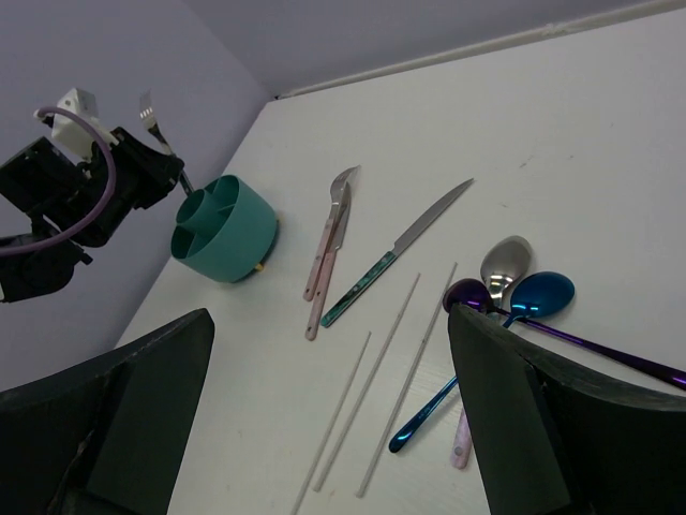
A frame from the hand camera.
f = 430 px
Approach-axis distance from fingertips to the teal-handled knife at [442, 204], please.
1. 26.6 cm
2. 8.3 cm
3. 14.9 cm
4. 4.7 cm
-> 1. 26.6 cm
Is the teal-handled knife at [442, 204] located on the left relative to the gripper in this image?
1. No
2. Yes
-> 1. No
